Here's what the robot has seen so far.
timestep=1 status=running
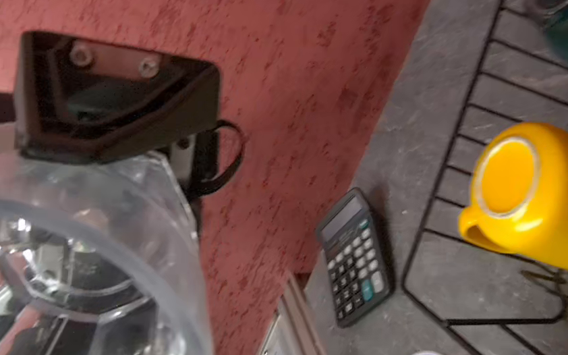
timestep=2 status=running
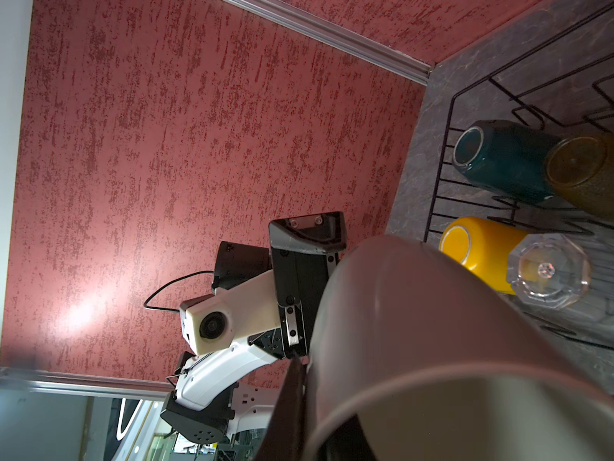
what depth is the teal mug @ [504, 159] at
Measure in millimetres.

293 millimeters

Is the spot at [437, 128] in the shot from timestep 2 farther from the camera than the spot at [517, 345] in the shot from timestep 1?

yep

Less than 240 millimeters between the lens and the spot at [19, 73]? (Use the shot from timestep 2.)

nope

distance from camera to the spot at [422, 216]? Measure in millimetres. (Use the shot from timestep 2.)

597 millimeters

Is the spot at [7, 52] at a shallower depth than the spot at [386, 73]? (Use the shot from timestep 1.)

yep

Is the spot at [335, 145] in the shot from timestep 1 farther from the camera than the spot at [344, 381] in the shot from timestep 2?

yep

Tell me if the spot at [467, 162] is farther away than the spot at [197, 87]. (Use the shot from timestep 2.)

nope

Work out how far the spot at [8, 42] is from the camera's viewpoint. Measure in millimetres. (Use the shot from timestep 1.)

608 millimeters

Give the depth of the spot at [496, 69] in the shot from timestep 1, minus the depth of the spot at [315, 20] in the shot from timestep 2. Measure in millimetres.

-150 millimeters

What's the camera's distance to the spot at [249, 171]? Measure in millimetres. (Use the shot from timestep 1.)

756 millimeters

